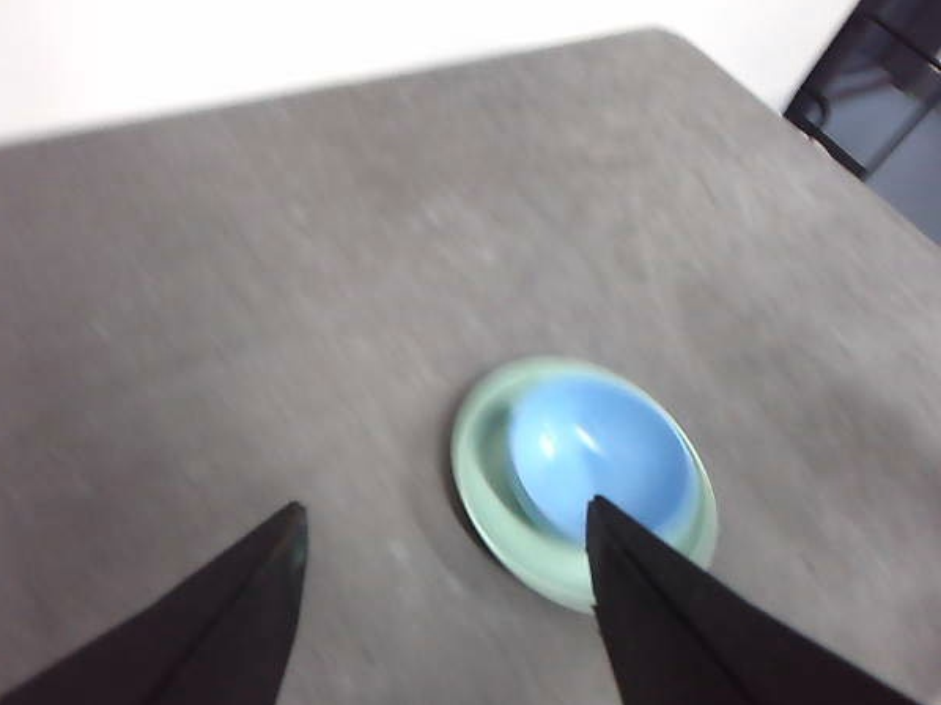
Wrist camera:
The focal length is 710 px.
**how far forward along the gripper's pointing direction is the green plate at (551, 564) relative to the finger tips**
31.2 centimeters

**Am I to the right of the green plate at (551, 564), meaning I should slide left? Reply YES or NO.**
NO

